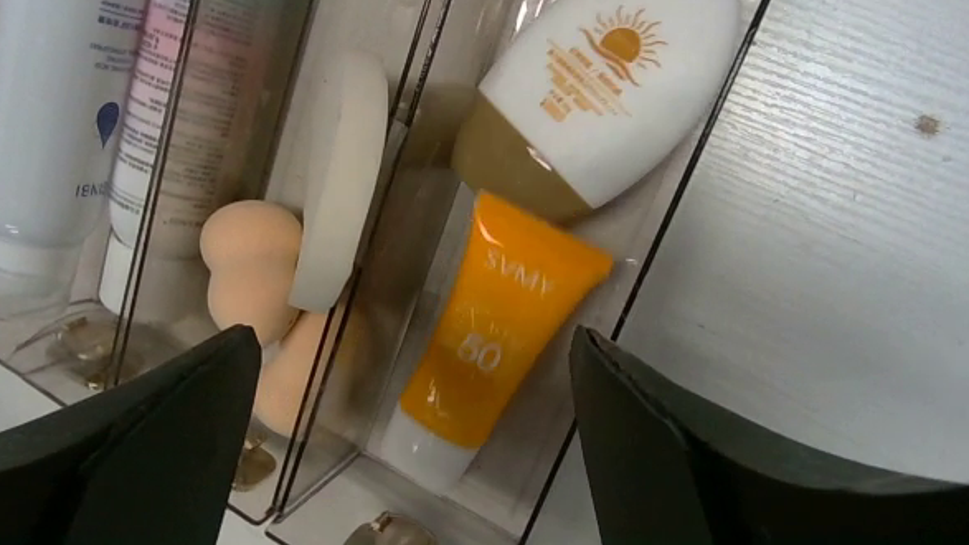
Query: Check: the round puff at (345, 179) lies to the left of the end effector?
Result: Yes.
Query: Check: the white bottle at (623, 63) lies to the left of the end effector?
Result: No.
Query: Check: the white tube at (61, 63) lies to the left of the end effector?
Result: Yes.
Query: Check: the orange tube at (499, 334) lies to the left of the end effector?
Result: No.
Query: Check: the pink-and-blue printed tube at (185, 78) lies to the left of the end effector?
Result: Yes.
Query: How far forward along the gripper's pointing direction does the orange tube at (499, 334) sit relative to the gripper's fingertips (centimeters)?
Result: Roughly 3.6 cm ahead of the tips.
